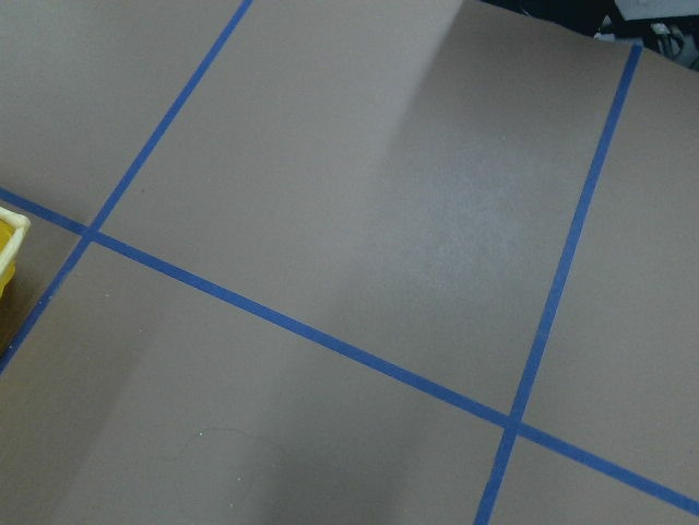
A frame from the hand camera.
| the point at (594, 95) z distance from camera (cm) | 50.8 |
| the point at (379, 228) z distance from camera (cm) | 46.2 |
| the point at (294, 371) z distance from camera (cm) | 41.9 |
